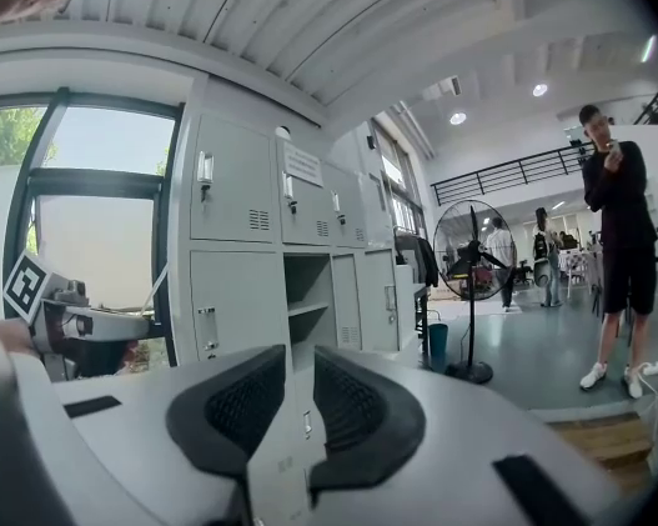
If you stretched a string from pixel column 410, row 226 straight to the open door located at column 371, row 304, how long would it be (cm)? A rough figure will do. Approx. 413 centimeters.
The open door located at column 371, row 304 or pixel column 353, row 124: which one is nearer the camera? The open door located at column 371, row 304.
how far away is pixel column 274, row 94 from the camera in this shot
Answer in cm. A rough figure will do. Approx. 116 centimeters.
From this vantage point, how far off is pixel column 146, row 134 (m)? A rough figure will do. Approx. 0.72 meters.
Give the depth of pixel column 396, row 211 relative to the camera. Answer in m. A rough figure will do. Approx. 3.83 meters.
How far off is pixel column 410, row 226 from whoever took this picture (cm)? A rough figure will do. Approx. 434 centimeters.
